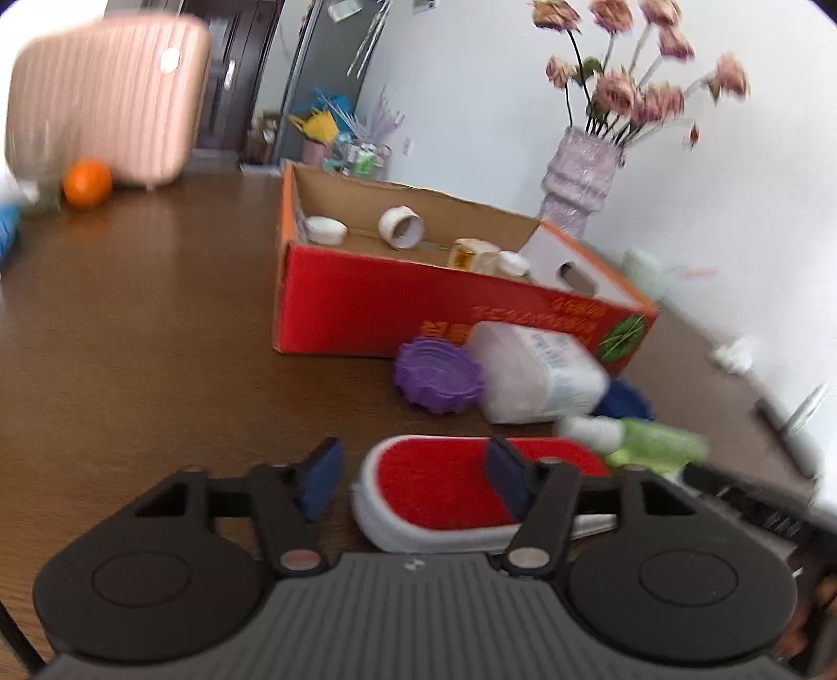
Q: Looking at the purple lid near 436,376, how wide is it?
a. 208 mm
b. 414 mm
c. 52 mm
d. 104 mm
A: c
Q: How far is the purple lid near 436,376 to the white cap near 325,229?
a. 224 mm
b. 103 mm
A: a
Q: Checking: how far is the lint brush near 444,491 from the worktop near 131,340?
a. 198 mm
b. 377 mm
A: a
Q: Can you tell me which is farther away, the white cap near 325,229 or the worktop near 131,340?
a. the worktop
b. the white cap
A: b
Q: which one closer to camera, the tape roll near 401,226 or the lint brush near 444,491?
a. the lint brush
b. the tape roll
A: a
